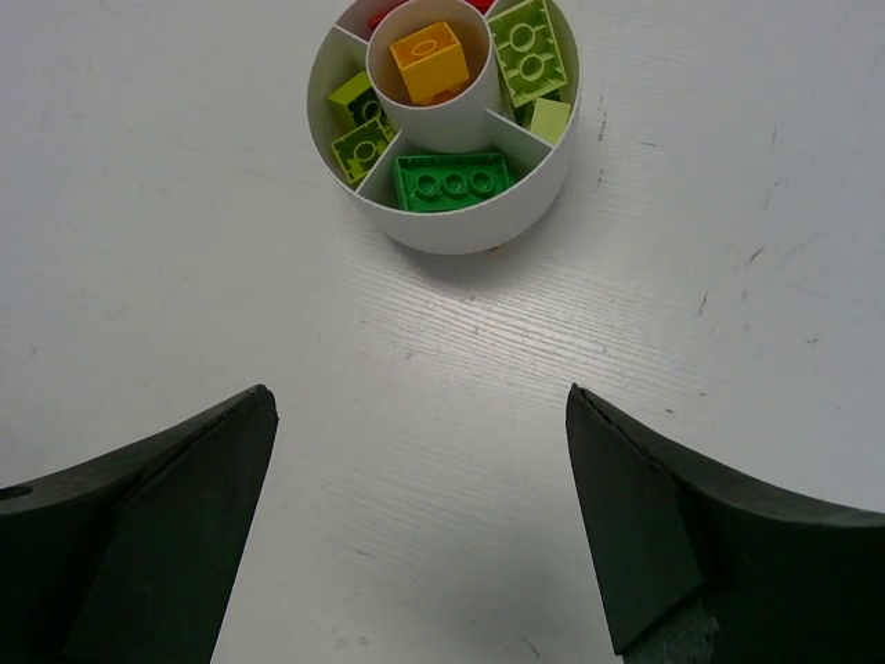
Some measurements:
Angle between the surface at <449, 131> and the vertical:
1°
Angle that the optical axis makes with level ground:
75°
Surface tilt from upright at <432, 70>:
29°
